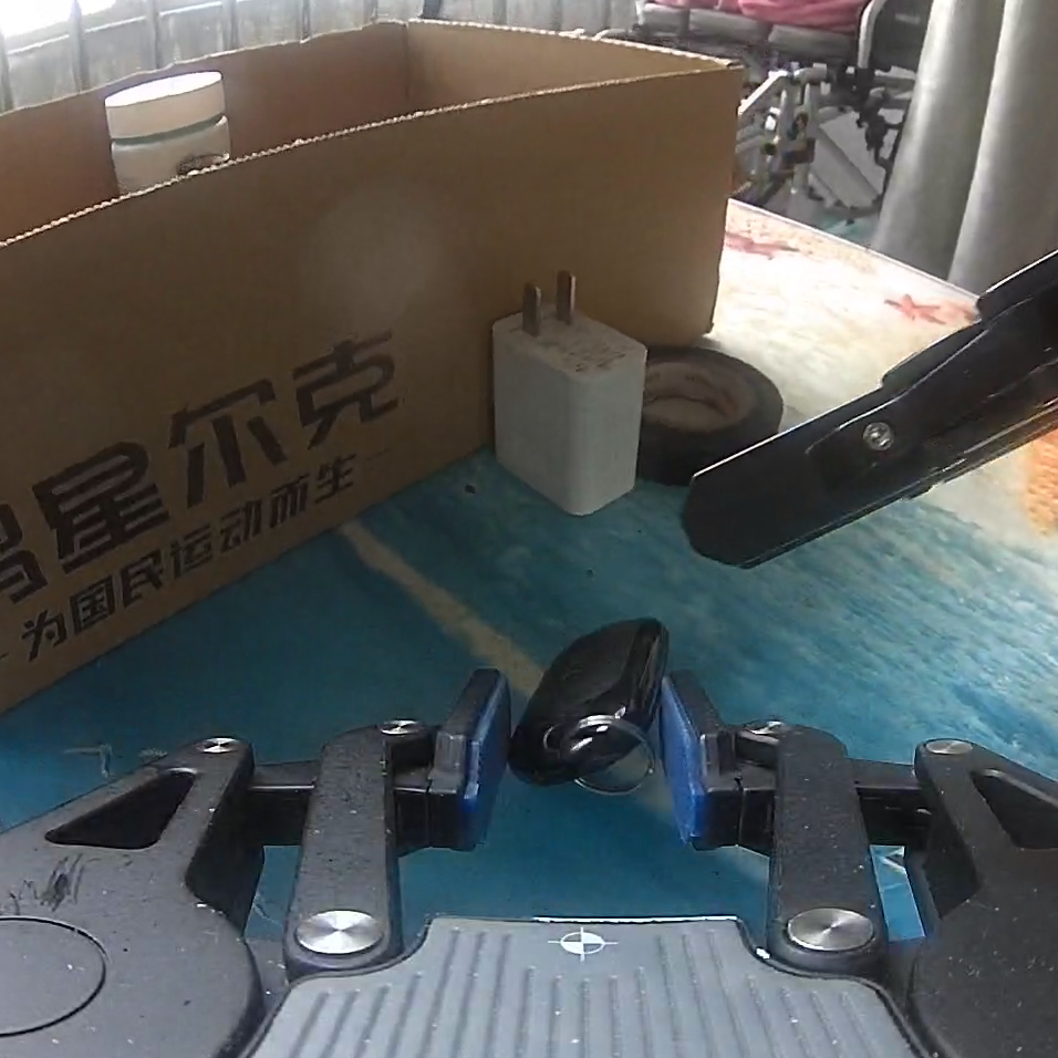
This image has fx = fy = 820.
Operator: Estimate the camera's range to the cardboard box located at [164, 455]. Answer in mm.
Robot: 167
Operator: i need the depth for the table located at [972, 632]
Answer in mm.
Robot: 199
Operator: what's the real distance the black tape roll located at [706, 416] to the table located at [972, 632]
Answer in mm.
Robot: 103
Operator: How long is the white charger located at [568, 411] in reality in mm?
Robot: 66
Operator: Between the white charger located at [568, 411] and the black key fob located at [592, 698], which is nearer the lens?
Robot: black key fob
Operator: From where this photo was taken, how far away is the black tape roll located at [706, 416] in mm?
Robot: 250
